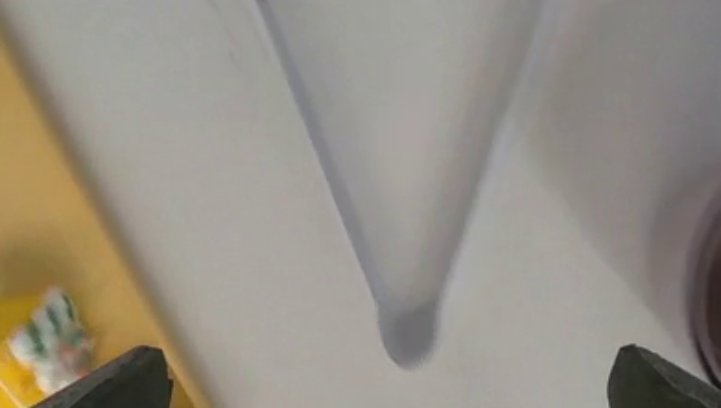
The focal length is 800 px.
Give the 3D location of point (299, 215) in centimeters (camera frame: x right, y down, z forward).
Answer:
(-2.3, 0.5, 30.5)

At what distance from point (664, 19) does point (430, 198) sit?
0.10 m

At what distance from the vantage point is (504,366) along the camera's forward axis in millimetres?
291

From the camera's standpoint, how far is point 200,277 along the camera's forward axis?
312 millimetres

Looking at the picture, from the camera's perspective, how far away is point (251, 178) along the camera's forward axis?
0.31 meters

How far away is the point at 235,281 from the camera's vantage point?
31.0 centimetres

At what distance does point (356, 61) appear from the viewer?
0.985 ft

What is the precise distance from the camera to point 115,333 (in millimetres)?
318

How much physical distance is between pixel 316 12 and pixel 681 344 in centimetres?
18.1

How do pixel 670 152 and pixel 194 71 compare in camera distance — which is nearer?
pixel 670 152

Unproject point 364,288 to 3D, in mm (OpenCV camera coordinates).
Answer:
(2, 32, 301)

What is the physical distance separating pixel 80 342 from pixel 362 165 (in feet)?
0.42

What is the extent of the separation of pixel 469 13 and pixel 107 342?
189 millimetres

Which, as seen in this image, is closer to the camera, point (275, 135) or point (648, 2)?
point (648, 2)

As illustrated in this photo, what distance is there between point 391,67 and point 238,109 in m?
0.06

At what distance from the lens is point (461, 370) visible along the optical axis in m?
0.29

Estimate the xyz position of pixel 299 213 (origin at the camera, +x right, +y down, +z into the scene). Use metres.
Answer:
(-0.023, 0.004, 0.305)

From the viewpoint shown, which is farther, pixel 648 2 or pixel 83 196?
pixel 83 196

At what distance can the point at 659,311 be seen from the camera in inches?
11.03

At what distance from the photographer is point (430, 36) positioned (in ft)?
0.97

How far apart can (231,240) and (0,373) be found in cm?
9.4
